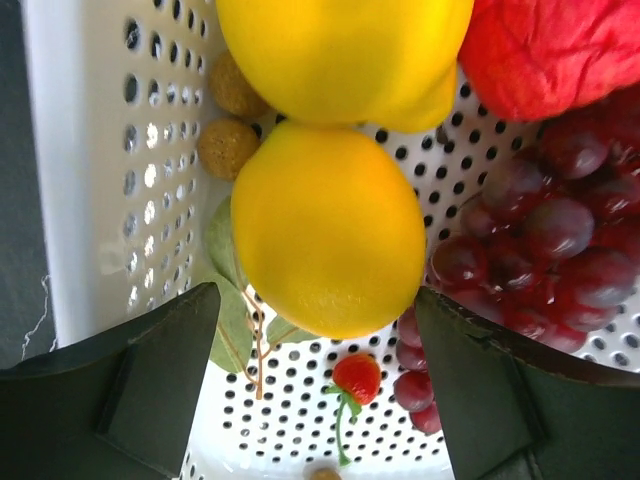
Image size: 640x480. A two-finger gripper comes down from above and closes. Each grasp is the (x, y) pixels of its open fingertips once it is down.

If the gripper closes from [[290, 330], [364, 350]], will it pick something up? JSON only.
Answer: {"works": false, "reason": "slips"}

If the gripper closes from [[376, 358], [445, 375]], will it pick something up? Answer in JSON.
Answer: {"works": false, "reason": "finger_hits_object"}

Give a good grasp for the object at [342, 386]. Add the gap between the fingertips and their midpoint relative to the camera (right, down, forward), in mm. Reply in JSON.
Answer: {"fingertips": [[303, 385], [374, 403]], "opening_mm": 45, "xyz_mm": [11, 86, 221]}

